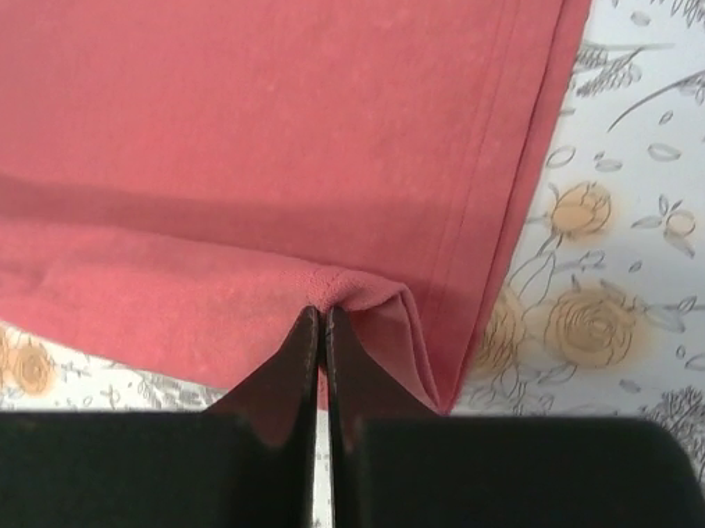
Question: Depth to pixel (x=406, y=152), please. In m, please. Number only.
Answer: 0.209

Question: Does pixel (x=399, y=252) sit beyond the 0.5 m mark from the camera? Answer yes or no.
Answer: no

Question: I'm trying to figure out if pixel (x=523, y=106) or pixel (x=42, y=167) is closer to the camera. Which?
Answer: pixel (x=523, y=106)

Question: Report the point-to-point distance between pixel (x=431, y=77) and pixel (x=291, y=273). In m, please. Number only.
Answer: 0.092

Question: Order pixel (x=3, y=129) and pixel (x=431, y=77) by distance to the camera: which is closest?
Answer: pixel (x=431, y=77)

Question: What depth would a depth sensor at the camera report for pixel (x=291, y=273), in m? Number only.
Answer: 0.178

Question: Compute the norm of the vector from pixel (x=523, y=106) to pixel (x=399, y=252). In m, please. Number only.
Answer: 0.068

